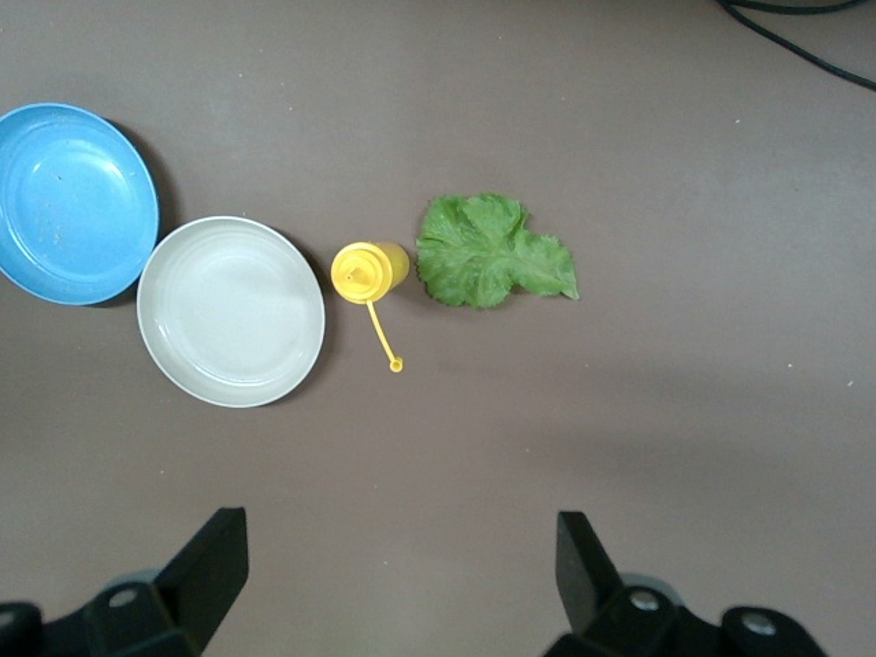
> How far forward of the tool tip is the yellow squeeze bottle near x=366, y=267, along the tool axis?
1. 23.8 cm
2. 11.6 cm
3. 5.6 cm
1
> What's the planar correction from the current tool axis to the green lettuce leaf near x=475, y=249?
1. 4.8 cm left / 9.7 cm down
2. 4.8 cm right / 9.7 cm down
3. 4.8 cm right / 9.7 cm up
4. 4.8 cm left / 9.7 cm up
3
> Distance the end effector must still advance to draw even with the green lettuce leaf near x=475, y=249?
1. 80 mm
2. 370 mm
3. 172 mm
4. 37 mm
2
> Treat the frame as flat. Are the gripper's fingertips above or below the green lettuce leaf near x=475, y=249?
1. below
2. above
1
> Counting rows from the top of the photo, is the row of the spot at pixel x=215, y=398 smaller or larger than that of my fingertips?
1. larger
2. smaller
2
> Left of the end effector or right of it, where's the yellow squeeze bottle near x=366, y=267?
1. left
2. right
1
